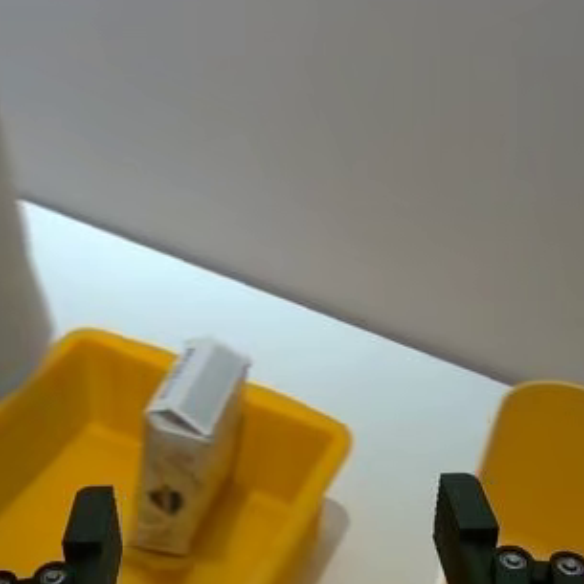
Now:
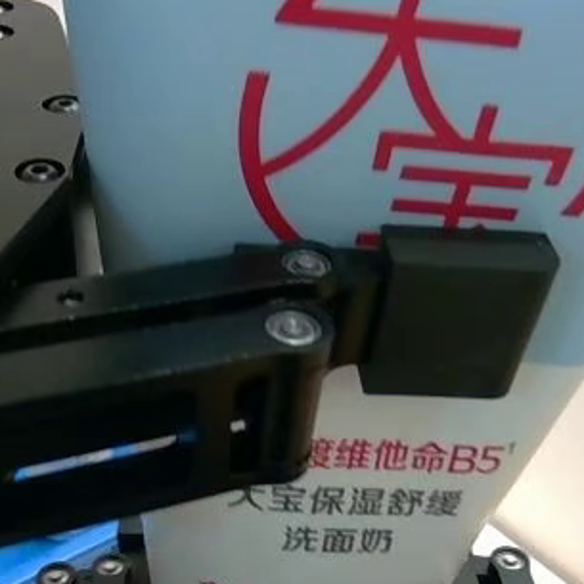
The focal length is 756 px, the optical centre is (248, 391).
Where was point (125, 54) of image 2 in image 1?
out of view
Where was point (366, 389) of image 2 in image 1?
out of view
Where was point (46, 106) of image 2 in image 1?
out of view
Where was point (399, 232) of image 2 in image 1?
out of view
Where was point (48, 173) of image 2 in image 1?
out of view
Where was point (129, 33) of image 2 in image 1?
out of view
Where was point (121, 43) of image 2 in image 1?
out of view
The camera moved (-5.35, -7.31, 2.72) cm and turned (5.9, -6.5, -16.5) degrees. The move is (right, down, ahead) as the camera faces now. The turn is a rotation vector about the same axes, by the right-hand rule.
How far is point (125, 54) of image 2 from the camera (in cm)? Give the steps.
Same point in image 1: out of view, so can't triangulate
Estimated depth ≈ 7.2 cm
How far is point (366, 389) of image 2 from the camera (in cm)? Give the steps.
Same point in image 1: out of view, so can't triangulate
Estimated depth ≈ 8.6 cm
